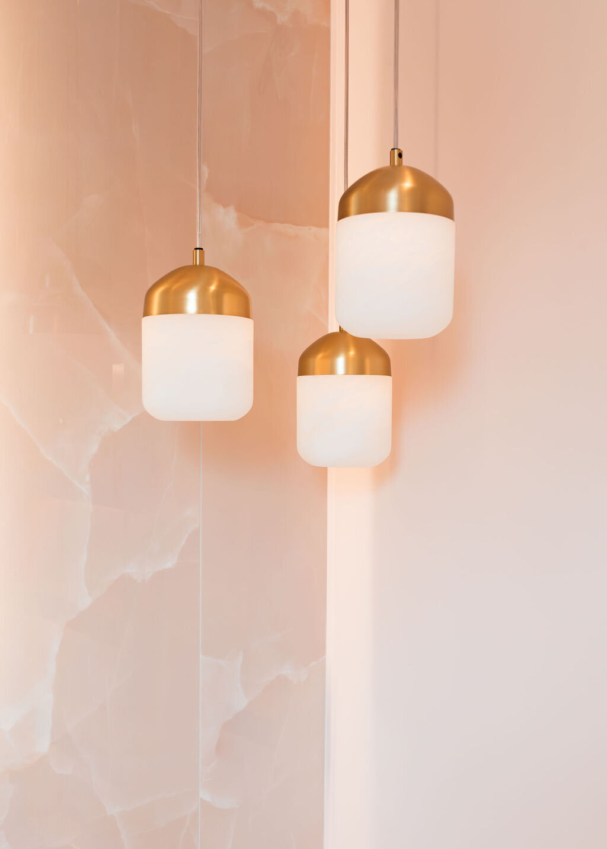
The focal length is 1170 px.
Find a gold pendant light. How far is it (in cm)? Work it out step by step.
Location: (343, 402)
Opposite edges: (339, 327), (345, 465)
Size in the image = √((345 - 339)² + (465 - 327)²) = 138 px
True size ≈ 18.8 cm
Distance from the camera = focal length · true size / size in the image = 1170 · 18.8 / 138 = 159.4 cm
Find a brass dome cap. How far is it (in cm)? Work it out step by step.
Location: (396, 192)
Opposite edges: (341, 195), (447, 192)
Size in the image = √((447 - 341)² + (195 - 192)²) = 106 px
True size ≈ 11.8 cm
Distance from the camera = focal length · true size / size in the image = 1170 · 11.8 / 106 = 130.2 cm
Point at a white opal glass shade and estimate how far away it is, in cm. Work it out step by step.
Location: (395, 274)
Opposite edges: (385, 337), (403, 213)
Size in the image = √((403 - 385)² + (337 - 213)²) = 125 px
True size ≈ 14.0 cm
Distance from the camera = focal length · true size / size in the image = 1170 · 14.0 / 125 = 131.0 cm
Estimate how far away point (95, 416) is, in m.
1.754
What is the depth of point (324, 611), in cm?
206.5
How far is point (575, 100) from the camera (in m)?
1.467
